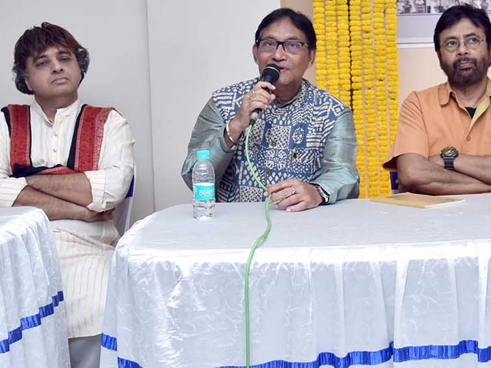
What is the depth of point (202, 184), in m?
2.131
